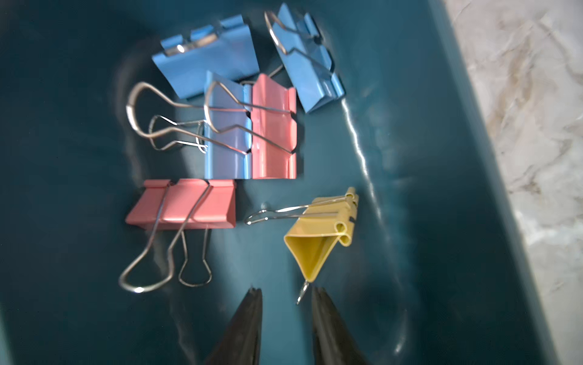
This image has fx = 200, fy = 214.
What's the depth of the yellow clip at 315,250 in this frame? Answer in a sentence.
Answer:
The camera is 0.084 metres from the yellow clip at 315,250.
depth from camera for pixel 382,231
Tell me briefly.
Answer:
Roughly 0.128 metres from the viewpoint.
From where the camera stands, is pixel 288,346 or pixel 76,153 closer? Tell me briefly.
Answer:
Looks like pixel 76,153.
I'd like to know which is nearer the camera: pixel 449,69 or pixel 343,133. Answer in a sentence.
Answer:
Pixel 449,69 is the nearer one.
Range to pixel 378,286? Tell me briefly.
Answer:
Roughly 0.127 metres from the viewpoint.
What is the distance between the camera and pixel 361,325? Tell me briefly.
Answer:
Roughly 0.125 metres.
